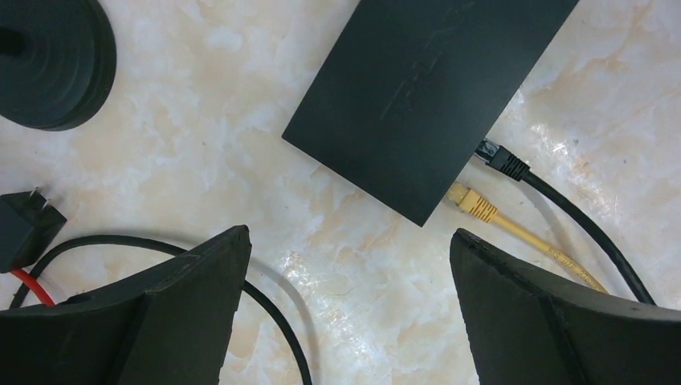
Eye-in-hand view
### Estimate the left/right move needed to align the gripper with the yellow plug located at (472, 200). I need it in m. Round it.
right: 0.07

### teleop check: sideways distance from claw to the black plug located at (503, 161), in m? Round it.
right: 0.09

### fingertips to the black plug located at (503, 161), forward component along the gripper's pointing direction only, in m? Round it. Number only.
0.06

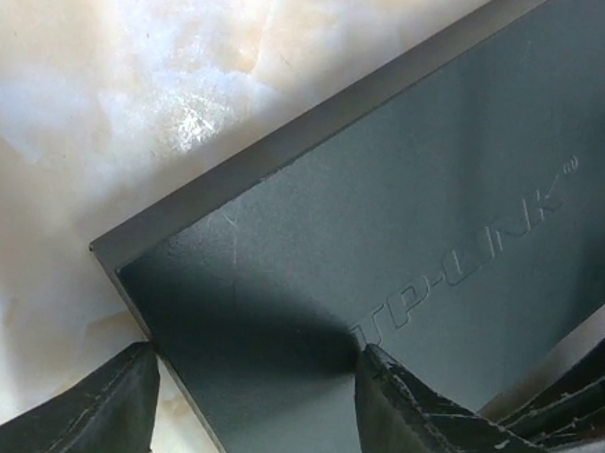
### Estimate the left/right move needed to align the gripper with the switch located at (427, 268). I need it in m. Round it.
right: 0.05

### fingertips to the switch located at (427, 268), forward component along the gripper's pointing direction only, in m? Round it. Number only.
0.02

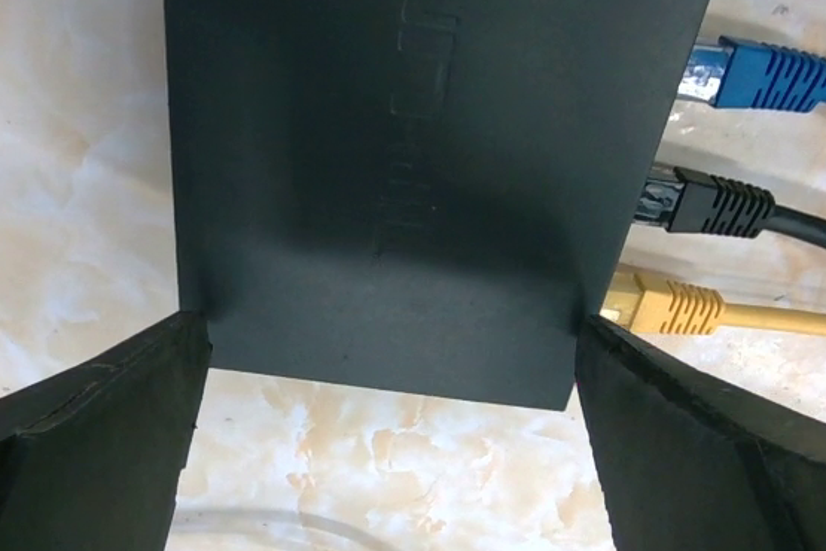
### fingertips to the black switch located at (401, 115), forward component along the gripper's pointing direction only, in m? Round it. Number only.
0.02

